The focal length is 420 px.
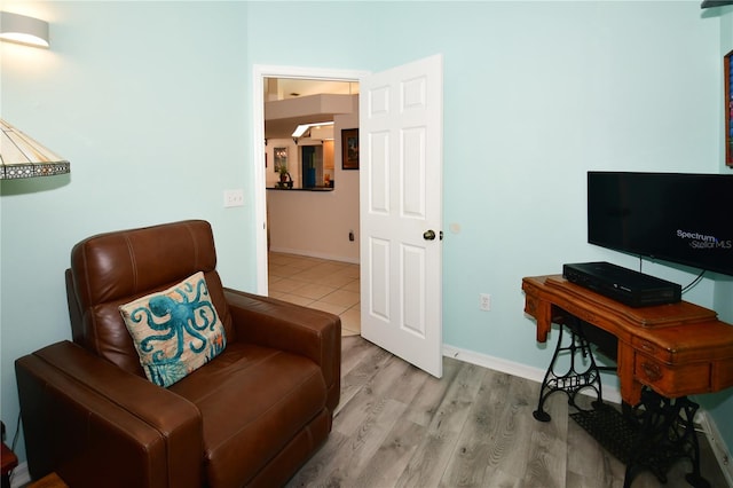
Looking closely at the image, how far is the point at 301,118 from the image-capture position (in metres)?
5.99

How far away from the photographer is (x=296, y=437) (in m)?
1.72

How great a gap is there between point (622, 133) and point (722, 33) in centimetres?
57

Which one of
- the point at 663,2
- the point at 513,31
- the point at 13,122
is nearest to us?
the point at 13,122

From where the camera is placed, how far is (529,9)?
8.12 ft

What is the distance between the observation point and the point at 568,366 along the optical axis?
101 inches

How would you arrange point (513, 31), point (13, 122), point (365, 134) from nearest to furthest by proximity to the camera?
1. point (13, 122)
2. point (513, 31)
3. point (365, 134)

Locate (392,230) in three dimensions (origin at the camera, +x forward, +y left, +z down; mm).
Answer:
(2938, -179, -91)

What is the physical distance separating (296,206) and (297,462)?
525 cm

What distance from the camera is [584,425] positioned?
7.14ft

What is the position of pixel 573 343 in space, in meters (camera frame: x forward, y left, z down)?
(2.30, -1.12, 0.54)

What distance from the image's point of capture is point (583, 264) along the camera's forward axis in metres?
2.19

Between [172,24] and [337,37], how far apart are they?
1133mm

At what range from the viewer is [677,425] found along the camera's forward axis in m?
2.04

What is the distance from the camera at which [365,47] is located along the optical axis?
10.2 ft

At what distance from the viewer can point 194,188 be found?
2510 millimetres

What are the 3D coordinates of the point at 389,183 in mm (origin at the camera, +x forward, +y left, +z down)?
(2908, -161, -412)

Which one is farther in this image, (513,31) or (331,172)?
(331,172)

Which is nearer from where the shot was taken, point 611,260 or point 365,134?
point 611,260

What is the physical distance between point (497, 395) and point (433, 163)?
1440mm

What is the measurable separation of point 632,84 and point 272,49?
218 cm

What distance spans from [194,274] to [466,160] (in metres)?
1.80

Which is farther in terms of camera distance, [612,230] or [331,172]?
[331,172]
